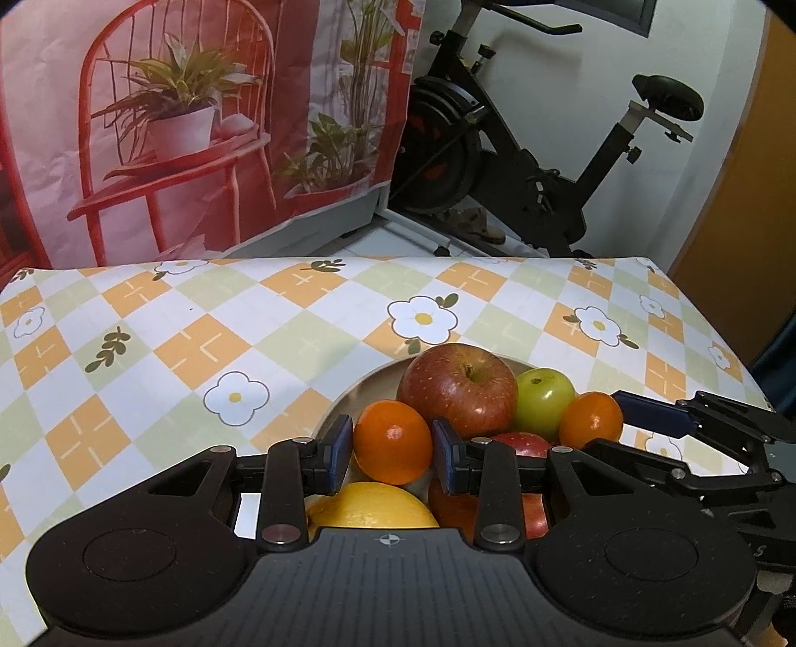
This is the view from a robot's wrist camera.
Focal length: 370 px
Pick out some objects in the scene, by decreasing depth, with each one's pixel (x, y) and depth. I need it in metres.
1. black exercise bike: [456, 144], 1.056 m
2. beige plate: [382, 383], 0.218 m
3. green apple: [544, 394], 0.200 m
4. red apple: [470, 387], 0.177 m
5. red apple: [525, 444], 0.153 m
6. yellow lemon: [366, 504], 0.131 m

